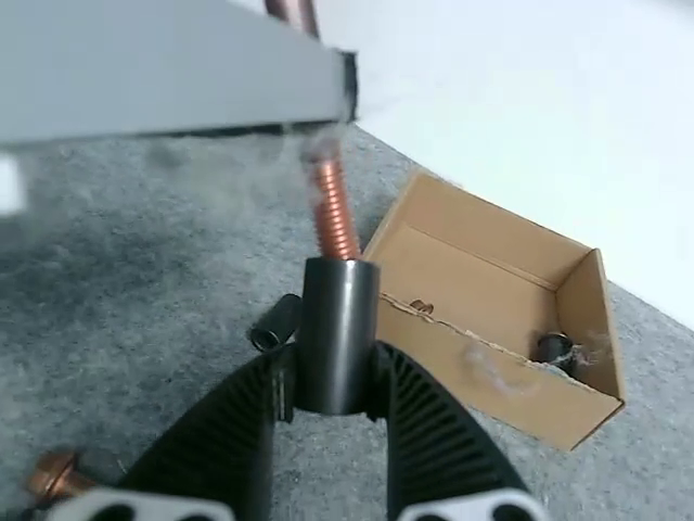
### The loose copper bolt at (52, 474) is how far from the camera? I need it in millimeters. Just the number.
174

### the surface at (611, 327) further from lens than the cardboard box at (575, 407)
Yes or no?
yes

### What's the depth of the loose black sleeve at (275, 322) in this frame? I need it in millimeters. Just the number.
258

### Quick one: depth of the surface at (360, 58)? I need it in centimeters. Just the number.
50.3

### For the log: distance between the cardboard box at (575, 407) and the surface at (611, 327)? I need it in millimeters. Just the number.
65

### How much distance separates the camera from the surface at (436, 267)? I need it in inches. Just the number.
14.4

